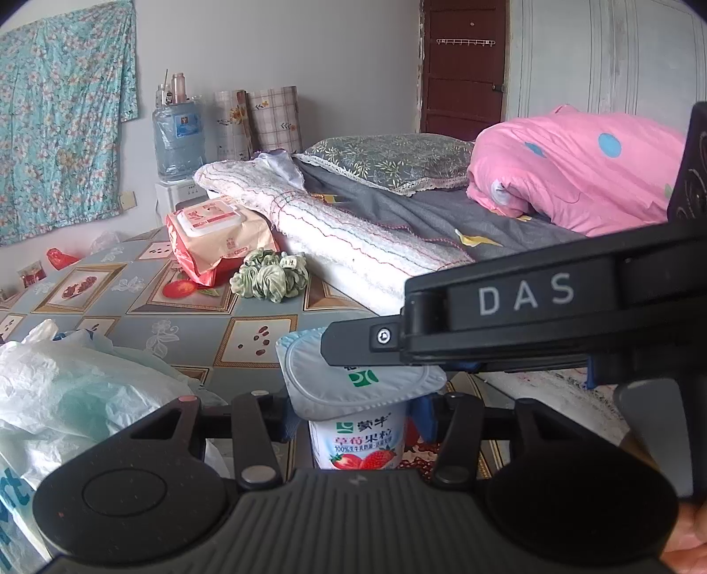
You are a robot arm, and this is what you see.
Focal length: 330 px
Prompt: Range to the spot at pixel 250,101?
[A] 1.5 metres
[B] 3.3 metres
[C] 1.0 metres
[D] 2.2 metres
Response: [A] 1.5 metres

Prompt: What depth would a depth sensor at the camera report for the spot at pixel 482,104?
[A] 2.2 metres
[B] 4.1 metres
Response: [A] 2.2 metres

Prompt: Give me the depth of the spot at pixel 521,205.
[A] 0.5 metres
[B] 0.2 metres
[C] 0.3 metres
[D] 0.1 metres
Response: [A] 0.5 metres

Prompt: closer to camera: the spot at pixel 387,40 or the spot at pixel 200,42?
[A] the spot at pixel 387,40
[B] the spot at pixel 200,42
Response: [B] the spot at pixel 200,42

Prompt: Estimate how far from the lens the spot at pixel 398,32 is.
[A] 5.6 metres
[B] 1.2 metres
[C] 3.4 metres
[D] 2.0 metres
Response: [D] 2.0 metres

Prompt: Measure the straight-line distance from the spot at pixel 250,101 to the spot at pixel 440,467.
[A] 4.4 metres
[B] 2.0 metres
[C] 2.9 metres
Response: [B] 2.0 metres

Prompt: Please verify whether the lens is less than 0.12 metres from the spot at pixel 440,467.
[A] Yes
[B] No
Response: [A] Yes

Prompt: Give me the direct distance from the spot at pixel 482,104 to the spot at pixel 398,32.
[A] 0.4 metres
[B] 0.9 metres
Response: [B] 0.9 metres

